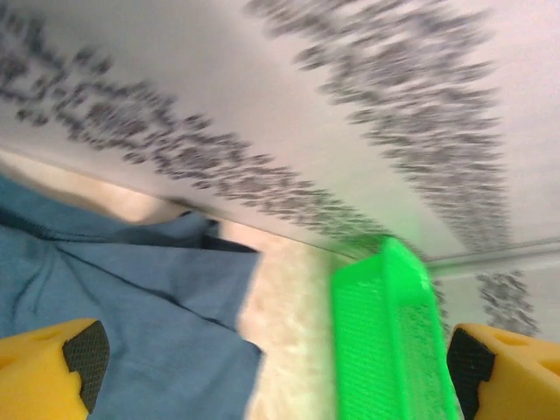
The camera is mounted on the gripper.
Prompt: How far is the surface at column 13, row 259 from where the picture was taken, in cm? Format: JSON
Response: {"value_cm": 17.5}

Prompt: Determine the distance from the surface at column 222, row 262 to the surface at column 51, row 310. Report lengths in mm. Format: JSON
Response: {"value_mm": 117}

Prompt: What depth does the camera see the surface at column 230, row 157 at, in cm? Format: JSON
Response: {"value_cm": 23.2}

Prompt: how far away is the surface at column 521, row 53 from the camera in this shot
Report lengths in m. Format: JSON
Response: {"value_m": 0.159}

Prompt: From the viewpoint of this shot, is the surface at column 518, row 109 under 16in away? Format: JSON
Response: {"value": true}

